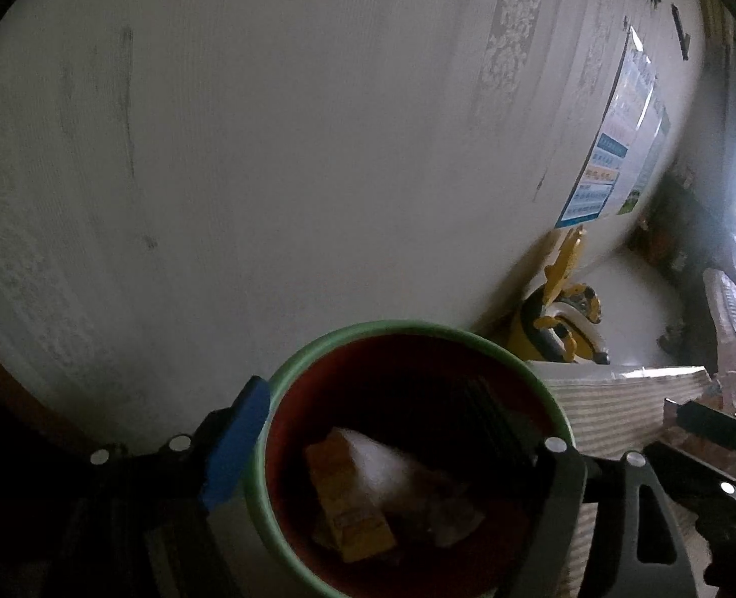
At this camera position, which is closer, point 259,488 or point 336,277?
point 259,488

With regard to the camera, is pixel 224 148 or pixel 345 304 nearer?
pixel 224 148

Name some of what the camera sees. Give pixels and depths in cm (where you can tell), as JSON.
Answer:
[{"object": "green-rimmed bin", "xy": [268, 507], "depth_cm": 14.0}, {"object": "yellow drink carton", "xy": [354, 502]}]

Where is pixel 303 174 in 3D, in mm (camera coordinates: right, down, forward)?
(-58, -113, 262)

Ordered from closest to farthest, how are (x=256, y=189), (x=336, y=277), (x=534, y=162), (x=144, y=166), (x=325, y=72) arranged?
1. (x=144, y=166)
2. (x=325, y=72)
3. (x=256, y=189)
4. (x=336, y=277)
5. (x=534, y=162)

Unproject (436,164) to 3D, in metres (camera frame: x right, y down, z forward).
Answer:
(0.080, -0.157, 0.334)

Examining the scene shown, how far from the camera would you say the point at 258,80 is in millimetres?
180

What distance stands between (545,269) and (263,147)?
744 millimetres

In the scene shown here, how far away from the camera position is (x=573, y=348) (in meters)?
0.632

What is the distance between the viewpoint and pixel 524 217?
539 mm

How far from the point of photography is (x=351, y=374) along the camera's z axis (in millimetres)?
273

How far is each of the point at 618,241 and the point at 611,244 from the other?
239 millimetres

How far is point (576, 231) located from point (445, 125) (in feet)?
1.826

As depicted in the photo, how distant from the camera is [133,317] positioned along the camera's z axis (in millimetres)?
256

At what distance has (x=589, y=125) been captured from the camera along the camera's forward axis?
43.3 cm

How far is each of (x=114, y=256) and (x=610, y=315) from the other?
162.6 centimetres

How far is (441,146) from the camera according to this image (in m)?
0.316

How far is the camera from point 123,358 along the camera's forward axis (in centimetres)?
27.7
